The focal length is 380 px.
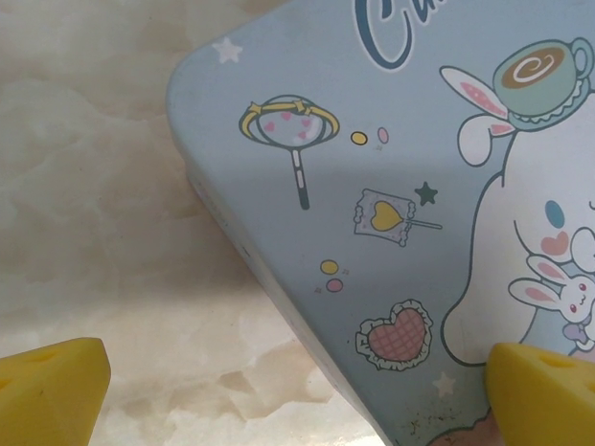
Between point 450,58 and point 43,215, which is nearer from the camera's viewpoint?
point 450,58

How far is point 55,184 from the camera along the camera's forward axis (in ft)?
0.45

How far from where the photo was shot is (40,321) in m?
0.13

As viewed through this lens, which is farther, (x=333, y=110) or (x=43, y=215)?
(x=43, y=215)

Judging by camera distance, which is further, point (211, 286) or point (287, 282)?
point (211, 286)

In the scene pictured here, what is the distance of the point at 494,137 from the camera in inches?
3.84

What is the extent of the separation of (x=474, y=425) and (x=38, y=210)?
155mm

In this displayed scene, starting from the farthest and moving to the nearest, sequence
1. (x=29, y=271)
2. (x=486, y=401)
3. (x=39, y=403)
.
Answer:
(x=29, y=271) → (x=486, y=401) → (x=39, y=403)

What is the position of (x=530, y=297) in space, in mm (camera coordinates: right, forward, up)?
(59, 96, -19)

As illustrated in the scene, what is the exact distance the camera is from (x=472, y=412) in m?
0.09

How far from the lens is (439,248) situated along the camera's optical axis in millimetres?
91

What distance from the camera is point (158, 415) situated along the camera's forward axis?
141 mm

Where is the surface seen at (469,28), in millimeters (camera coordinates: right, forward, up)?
(46, 99, 52)

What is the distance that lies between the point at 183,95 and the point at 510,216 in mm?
85

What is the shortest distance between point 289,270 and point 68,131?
112 millimetres

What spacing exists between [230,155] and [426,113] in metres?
0.05

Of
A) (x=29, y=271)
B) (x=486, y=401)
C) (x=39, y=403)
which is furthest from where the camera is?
(x=29, y=271)

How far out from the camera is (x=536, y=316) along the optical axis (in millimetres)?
96

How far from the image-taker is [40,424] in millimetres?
71

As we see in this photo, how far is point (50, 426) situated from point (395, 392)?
7.3 centimetres

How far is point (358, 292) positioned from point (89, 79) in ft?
0.43

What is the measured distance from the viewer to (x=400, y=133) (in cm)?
9.1

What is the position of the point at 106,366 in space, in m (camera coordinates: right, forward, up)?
(-0.049, 0.095, -0.037)
